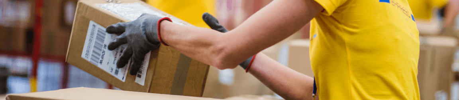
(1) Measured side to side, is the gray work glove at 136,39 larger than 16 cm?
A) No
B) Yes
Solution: A)
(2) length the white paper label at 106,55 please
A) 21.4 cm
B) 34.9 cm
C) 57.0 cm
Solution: A)
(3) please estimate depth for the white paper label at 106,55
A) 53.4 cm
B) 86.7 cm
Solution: B)
